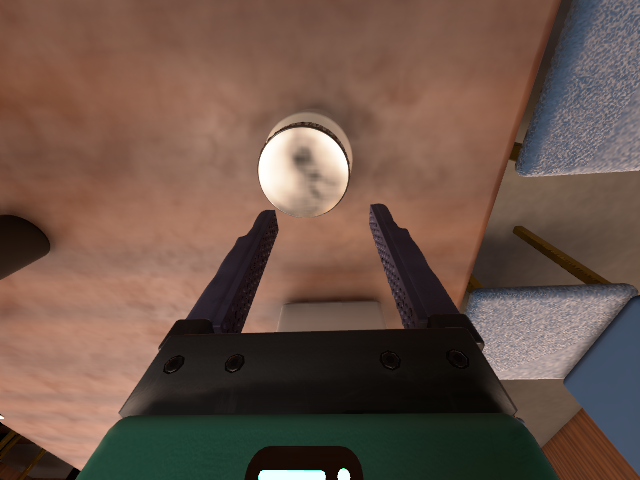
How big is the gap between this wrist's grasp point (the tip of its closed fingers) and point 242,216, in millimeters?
116

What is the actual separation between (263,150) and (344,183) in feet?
0.14

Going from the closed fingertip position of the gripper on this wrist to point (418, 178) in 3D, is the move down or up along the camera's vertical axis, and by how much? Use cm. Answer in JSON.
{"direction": "up", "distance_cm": 4.2}

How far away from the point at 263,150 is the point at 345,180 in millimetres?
43

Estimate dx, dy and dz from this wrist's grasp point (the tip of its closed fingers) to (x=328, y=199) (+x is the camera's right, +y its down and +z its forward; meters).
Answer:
(0.003, -0.005, -0.043)

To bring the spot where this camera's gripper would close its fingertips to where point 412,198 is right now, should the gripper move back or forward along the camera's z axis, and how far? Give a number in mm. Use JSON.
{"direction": "forward", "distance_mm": 65}

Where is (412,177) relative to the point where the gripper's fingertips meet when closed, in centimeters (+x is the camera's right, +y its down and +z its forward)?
(8.6, -4.3, 5.4)

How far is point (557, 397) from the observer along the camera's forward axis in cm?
177.4

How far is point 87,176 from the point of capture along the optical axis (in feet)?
0.75

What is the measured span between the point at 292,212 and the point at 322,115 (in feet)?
0.19

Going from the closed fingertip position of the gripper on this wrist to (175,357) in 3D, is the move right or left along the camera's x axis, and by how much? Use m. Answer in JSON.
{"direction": "left", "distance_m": 0.038}

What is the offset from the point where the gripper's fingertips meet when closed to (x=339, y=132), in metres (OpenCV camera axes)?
(0.009, -0.045, -0.034)

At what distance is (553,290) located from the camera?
0.68m

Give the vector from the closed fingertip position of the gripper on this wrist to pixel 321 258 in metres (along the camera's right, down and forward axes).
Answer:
(0.000, 0.038, 0.105)

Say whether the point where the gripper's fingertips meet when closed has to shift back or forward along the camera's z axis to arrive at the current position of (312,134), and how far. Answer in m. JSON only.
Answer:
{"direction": "back", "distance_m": 0.059}

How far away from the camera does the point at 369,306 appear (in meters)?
0.29

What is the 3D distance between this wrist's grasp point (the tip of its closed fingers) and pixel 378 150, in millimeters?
92

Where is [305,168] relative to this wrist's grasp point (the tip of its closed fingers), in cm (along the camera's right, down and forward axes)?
(-0.9, -2.0, -5.1)

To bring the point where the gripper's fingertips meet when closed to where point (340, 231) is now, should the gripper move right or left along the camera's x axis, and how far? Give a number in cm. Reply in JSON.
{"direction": "right", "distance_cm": 2.0}

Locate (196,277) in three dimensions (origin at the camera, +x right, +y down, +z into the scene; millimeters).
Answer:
(-155, 47, 292)
